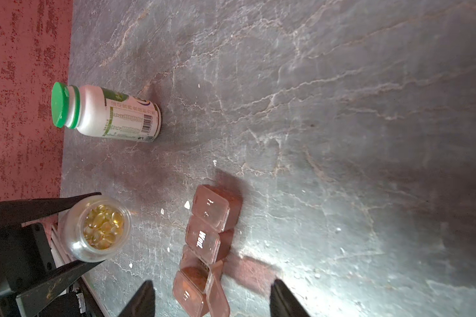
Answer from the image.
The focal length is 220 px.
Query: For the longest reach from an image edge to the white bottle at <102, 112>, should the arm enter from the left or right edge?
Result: Right
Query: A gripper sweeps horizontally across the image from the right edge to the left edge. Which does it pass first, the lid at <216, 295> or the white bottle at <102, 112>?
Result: The lid
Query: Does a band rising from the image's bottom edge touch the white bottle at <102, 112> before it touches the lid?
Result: No
